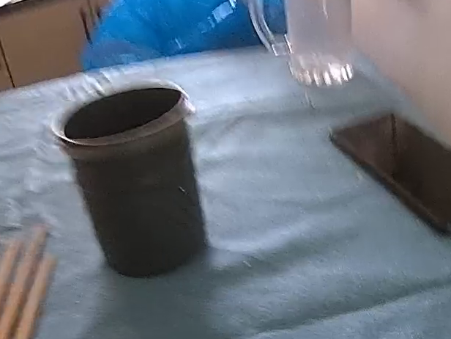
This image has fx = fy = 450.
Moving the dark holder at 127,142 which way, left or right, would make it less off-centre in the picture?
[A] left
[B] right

B

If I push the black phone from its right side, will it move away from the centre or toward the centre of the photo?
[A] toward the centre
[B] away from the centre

A

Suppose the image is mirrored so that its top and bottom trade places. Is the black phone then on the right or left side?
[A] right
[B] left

A

